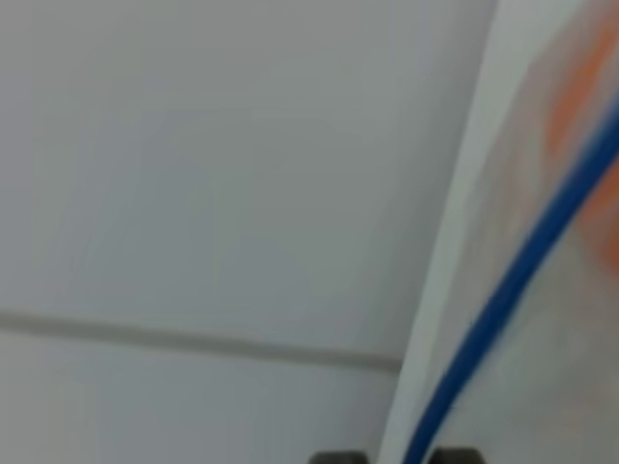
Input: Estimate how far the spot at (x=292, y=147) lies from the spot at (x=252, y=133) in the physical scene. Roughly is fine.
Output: 14mm.
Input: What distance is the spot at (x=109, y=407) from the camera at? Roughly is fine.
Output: 362mm.
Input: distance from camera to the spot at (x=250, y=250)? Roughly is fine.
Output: 369mm.
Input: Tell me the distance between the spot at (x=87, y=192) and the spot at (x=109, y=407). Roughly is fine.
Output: 74mm.
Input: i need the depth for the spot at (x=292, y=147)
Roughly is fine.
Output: 365mm.
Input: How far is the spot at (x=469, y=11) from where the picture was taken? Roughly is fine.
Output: 361mm.
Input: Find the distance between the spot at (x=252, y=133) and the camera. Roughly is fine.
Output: 364mm.
